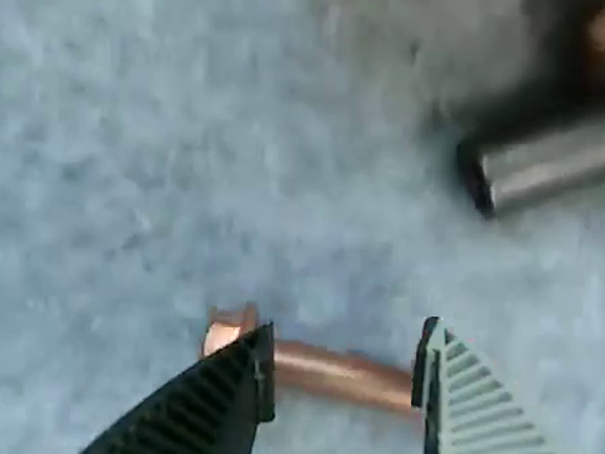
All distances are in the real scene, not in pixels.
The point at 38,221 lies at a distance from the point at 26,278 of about 0.5 inches.
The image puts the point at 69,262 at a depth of 5.1 inches.
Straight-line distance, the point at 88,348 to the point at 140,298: 0.7 inches.
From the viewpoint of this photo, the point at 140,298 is 5.1 inches away.
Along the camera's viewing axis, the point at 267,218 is 5.0 inches out.
